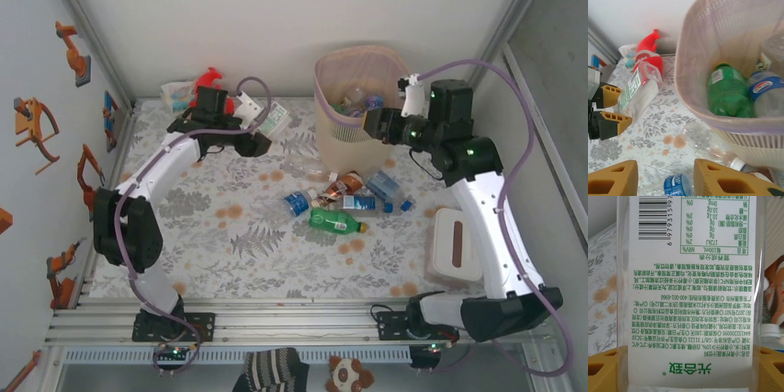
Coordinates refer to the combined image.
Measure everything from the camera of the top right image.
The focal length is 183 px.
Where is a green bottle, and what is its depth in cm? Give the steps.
Pixel: (726, 91)
Edges: (707, 90), (748, 90)
Size in the image = 748 - 707 = 41 px
Real size ~ 6.0 cm
Distance from the camera = focal length * real size / size in the image = 183 * 6.0 / 41 = 26.8 cm
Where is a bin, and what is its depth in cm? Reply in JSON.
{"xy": [687, 84], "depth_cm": 24.5}
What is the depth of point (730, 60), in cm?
38.3
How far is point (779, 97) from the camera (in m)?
0.224
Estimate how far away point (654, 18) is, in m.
0.669
